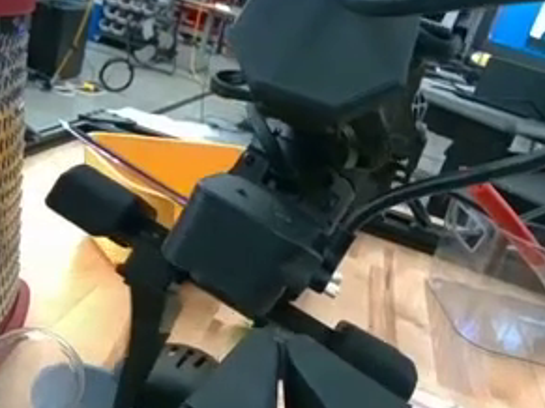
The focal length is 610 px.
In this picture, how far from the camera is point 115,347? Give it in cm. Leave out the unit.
39.2
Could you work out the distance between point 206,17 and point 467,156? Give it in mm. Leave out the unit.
3138
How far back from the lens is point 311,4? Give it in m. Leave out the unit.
0.201
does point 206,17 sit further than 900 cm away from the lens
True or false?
False
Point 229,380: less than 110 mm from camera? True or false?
True
